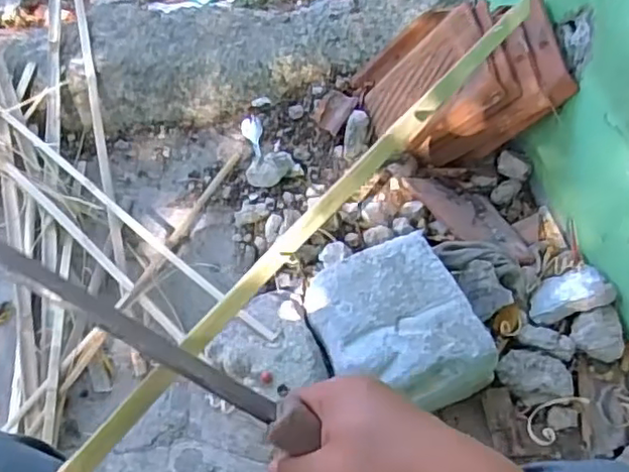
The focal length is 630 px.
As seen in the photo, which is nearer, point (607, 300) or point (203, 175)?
point (607, 300)

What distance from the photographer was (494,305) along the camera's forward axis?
88.0cm

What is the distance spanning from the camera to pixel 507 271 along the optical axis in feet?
2.962

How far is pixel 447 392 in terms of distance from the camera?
2.650ft

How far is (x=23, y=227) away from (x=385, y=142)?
0.644 meters

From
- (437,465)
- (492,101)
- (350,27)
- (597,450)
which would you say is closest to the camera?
(437,465)

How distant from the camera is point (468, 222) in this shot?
0.982 m

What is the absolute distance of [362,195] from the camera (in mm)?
1028

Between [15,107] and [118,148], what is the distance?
0.571 feet

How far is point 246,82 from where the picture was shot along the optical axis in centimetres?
115.2

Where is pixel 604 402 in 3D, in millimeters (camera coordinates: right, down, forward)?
(372, 214, 810)

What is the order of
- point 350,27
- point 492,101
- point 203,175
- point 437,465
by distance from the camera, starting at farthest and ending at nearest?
1. point 350,27
2. point 203,175
3. point 492,101
4. point 437,465

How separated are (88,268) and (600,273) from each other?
2.398ft

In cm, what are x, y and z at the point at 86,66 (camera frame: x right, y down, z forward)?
(-40.2, -29.9, 111.2)

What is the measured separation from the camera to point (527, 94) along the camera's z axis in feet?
3.011

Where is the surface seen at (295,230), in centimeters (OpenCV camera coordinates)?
(-1.4, -0.4, 47.4)

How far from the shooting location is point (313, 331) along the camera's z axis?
2.836ft

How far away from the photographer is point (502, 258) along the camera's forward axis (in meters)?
0.913

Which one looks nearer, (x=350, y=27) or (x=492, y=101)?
(x=492, y=101)

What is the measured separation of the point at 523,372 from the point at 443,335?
12.6 centimetres

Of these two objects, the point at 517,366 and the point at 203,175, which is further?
the point at 203,175

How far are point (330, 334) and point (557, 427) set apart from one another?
1.034 feet

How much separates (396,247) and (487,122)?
26.1 centimetres
